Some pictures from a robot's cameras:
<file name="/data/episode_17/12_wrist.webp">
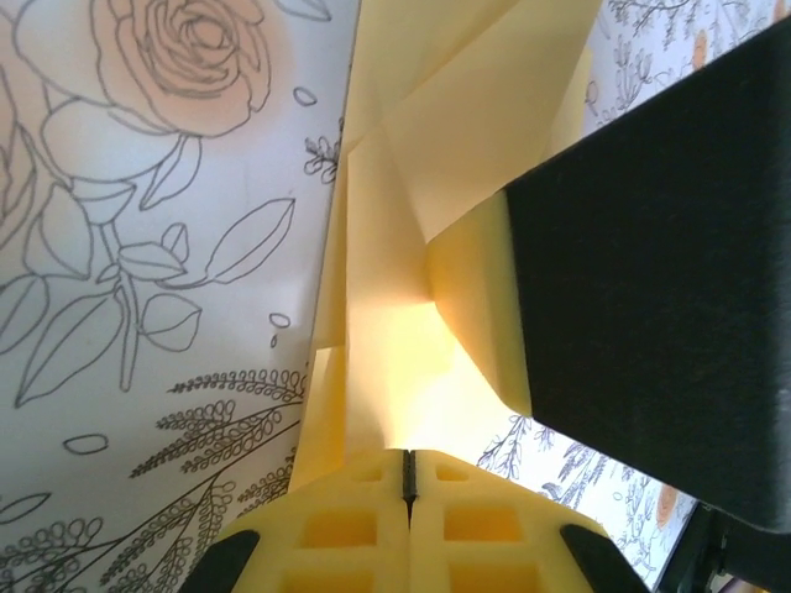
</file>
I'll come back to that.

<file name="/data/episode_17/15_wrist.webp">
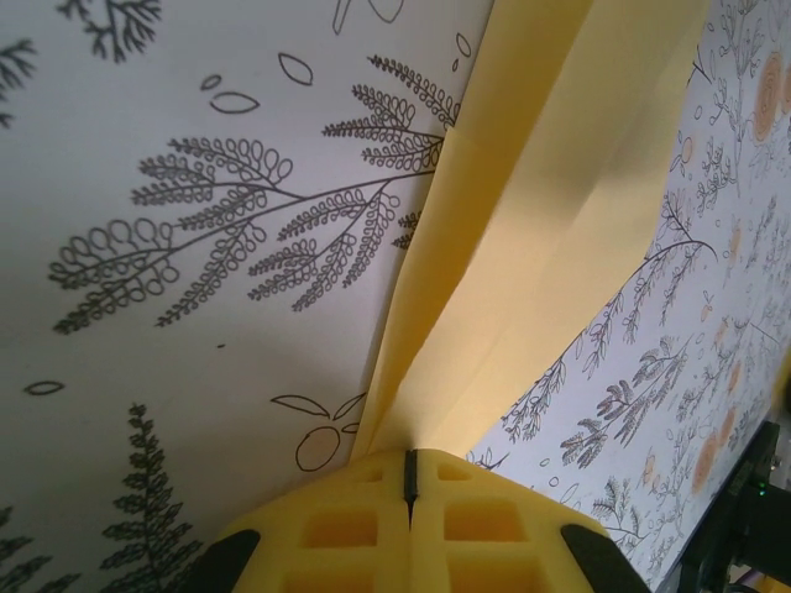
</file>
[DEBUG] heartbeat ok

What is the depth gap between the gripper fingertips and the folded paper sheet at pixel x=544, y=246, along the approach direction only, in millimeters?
36 mm.
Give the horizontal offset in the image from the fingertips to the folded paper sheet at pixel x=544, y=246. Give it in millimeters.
Right by 32 mm.
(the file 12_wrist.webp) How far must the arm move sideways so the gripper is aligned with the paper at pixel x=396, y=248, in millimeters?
Left by 3 mm.
